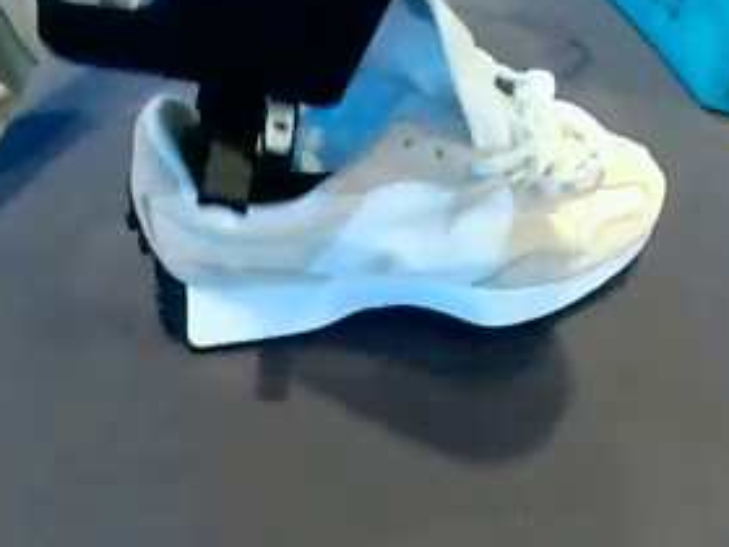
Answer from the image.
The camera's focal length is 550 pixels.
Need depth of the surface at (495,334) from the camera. 28.6 cm
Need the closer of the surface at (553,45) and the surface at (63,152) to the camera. the surface at (63,152)
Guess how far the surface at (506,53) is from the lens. 45.8 cm
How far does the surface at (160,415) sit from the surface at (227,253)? 9.5 cm
